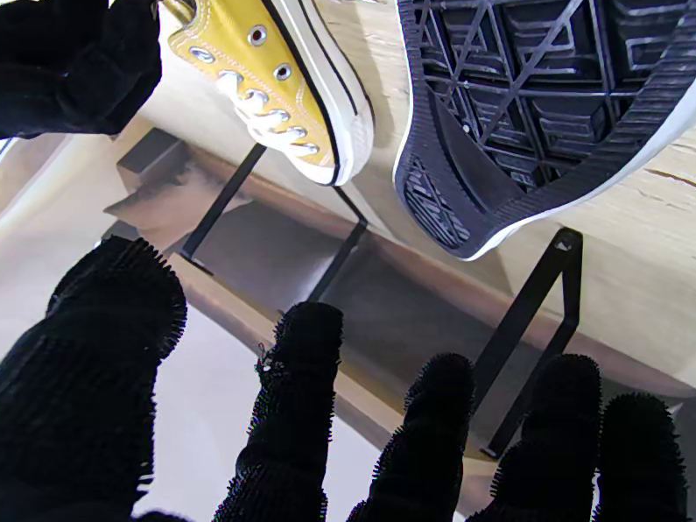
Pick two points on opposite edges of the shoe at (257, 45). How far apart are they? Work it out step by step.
True size ≈ 6.2 cm
Edges: (208, 77), (315, 10)
Apparent size = √((315 − 208)² + (77 − 10)²) = 126 px
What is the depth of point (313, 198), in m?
0.663
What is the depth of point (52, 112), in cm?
19.4
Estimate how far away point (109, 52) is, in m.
0.192
